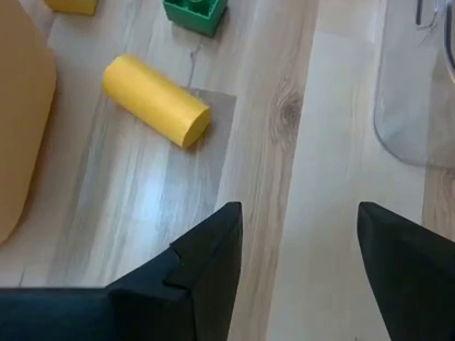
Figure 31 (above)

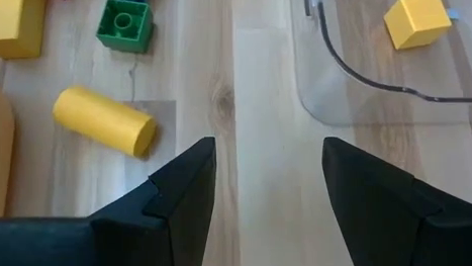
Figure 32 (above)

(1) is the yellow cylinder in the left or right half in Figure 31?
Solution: Left
